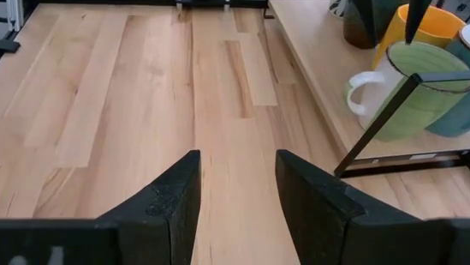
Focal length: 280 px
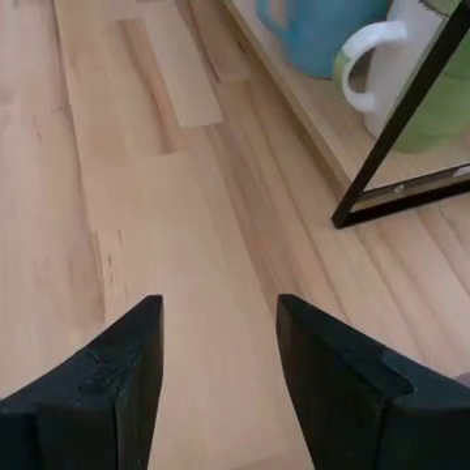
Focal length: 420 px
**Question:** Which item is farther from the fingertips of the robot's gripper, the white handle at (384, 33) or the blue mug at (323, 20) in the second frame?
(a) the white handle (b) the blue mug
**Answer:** b

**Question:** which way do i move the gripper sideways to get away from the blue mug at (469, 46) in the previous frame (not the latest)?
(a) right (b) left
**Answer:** b

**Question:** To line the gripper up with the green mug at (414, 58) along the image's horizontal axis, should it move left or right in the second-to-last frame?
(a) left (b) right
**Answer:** b

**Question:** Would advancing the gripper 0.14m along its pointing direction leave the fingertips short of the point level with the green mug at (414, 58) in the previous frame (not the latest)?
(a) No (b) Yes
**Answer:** b

